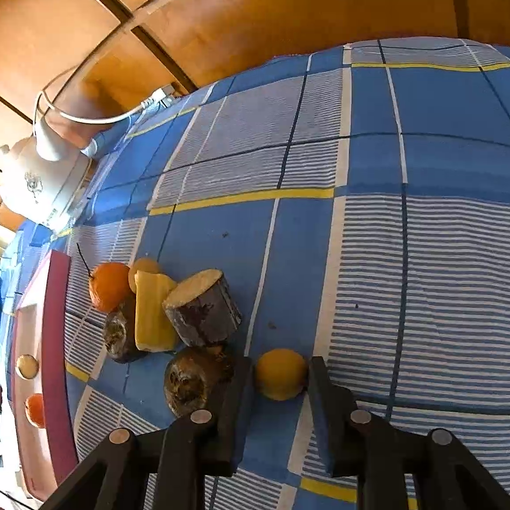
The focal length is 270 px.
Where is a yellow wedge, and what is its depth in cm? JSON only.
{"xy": [152, 311], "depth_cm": 14.0}
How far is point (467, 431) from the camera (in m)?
0.09
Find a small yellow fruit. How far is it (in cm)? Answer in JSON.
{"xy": [280, 374], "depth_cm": 11.2}
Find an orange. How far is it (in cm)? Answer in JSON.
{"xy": [109, 285], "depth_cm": 16.8}
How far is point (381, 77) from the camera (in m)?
0.16
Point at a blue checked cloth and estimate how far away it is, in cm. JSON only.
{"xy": [463, 271], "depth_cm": 10.7}
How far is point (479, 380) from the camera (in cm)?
9.1
